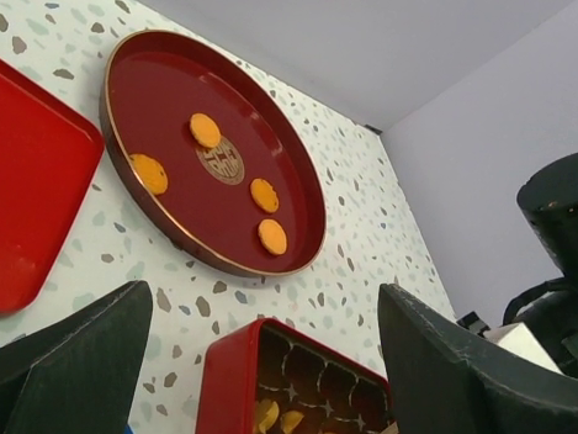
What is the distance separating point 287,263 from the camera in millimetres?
522

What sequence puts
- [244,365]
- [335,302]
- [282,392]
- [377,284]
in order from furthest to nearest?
[377,284] > [335,302] > [282,392] > [244,365]

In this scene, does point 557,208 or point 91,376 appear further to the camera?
point 557,208

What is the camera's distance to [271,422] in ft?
1.15

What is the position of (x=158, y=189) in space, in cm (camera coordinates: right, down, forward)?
(-11.6, -2.5, 42.6)

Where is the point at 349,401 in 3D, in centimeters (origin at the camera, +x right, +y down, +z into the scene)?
(5.4, 16.5, 42.9)

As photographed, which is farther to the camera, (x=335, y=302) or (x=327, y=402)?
(x=335, y=302)

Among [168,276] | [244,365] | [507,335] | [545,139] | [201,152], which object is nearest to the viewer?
[507,335]

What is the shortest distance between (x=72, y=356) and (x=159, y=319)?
28.9 cm

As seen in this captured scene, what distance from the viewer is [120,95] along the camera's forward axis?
1.481 feet

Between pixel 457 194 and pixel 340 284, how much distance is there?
16.94 inches

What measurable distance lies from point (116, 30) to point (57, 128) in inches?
7.00

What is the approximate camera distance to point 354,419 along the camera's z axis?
41.4cm

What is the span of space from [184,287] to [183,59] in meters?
0.29

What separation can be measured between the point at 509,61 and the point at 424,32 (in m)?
0.21

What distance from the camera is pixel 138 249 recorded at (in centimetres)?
38.9

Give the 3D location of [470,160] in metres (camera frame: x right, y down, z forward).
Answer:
(0.345, -0.107, 0.911)

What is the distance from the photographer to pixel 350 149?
2.737 feet

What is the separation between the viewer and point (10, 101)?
36.1 centimetres

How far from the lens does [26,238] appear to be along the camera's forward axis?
0.32 metres

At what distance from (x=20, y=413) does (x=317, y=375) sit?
0.36 metres

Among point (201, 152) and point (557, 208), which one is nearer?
point (557, 208)

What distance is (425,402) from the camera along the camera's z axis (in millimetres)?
101
